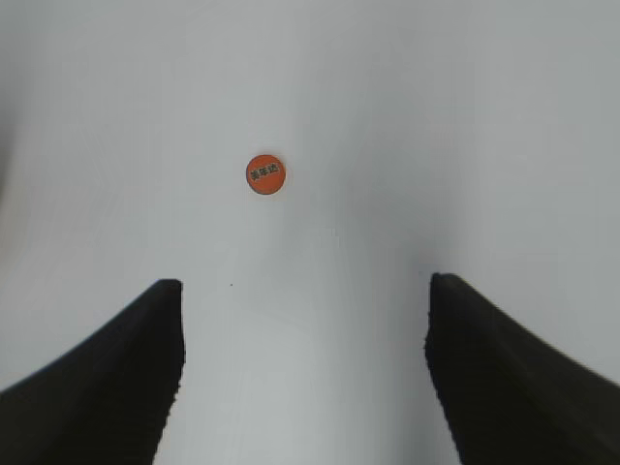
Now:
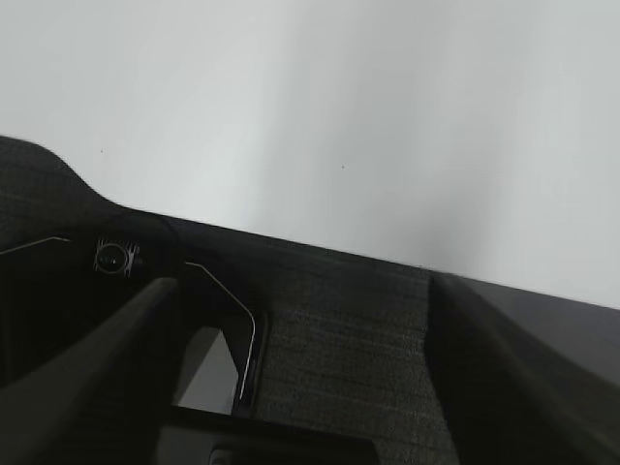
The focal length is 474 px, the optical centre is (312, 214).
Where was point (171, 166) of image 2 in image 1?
out of view
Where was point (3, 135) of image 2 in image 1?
out of view
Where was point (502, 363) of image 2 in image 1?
on the gripper
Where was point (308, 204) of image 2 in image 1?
out of view
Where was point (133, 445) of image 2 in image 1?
on the gripper
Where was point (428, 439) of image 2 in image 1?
out of view
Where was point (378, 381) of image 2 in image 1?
out of view
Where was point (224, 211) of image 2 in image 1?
out of view
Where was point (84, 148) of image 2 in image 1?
out of view
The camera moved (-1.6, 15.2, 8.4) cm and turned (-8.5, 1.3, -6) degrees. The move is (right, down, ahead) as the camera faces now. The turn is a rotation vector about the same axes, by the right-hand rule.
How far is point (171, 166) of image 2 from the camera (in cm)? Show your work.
Match in image 1: out of view, so can't triangulate
Depth: about 26.8 cm
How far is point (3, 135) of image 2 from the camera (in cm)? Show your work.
Match in image 1: out of view, so can't triangulate
Depth: about 26.9 cm
